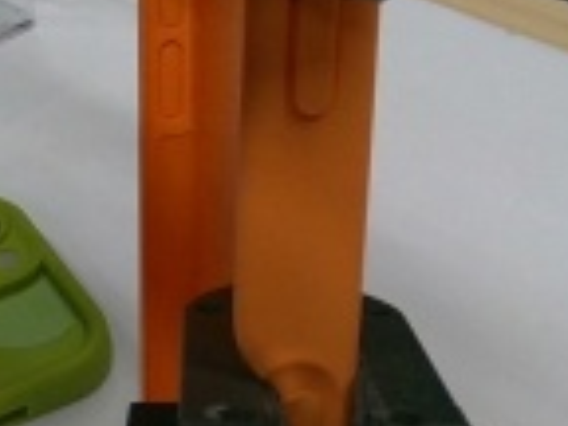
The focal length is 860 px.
* **depth at pixel column 88, row 384:** 8.2 inches
* **camera-to-pixel column 380, row 226 distance:** 10.9 inches
* **distance camera to pixel column 495, row 69:** 14.3 inches
* **farther item, pixel column 282, row 274 vs pixel column 104, row 360:** pixel column 104, row 360
* **depth to pixel column 404, row 84:** 13.6 inches
